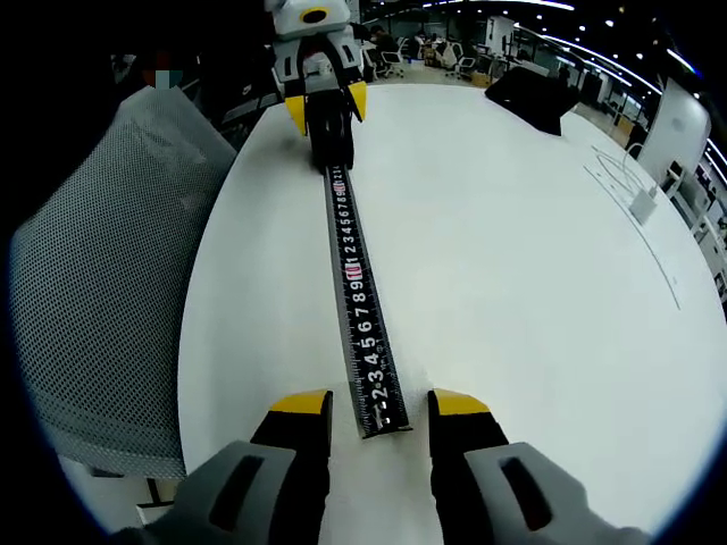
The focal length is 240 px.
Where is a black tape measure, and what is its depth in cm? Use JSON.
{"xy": [379, 408], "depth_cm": 11.1}
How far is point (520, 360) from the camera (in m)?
0.131
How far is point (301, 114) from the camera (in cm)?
20.1
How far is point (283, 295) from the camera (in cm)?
16.6
